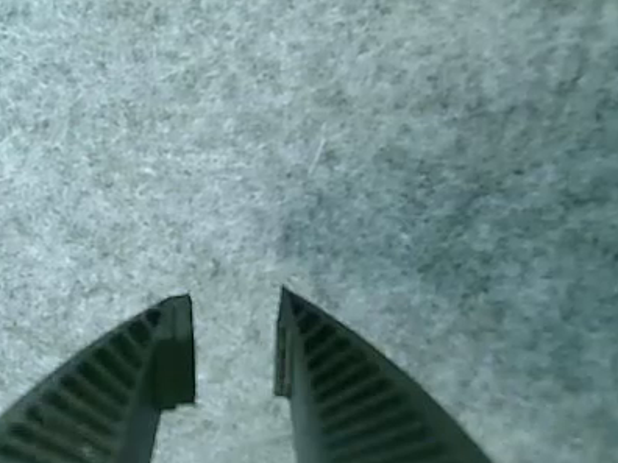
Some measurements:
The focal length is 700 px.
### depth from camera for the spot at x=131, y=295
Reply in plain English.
155 millimetres or so.

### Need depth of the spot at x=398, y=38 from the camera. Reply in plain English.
Roughly 134 millimetres.

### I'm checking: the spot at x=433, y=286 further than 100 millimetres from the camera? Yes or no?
Yes.

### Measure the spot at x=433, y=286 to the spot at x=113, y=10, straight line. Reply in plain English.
About 86 millimetres, straight-line.

